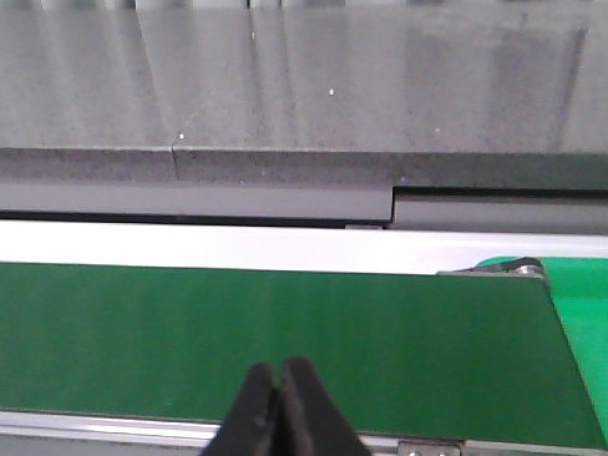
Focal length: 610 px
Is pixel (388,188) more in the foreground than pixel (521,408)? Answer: no
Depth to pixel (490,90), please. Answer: It's 27.9 inches away.
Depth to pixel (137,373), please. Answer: 15.1 inches.
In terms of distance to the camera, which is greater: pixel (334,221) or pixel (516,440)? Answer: Pixel (334,221), I'd say.
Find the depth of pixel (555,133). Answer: It's roughly 23.7 inches from the lens.
